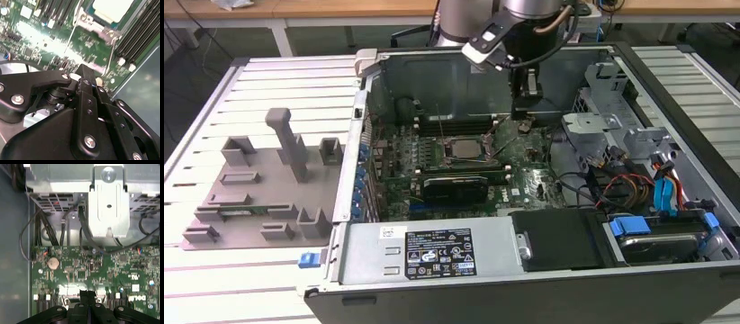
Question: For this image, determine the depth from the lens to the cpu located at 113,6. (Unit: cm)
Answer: 18.4 cm

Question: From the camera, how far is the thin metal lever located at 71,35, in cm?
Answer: 21.0 cm

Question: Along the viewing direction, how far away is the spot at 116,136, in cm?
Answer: 8.0 cm

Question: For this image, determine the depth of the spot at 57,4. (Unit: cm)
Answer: 18.6 cm

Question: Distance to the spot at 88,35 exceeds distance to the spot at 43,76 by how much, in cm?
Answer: 10.8 cm

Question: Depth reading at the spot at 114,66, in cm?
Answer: 23.8 cm

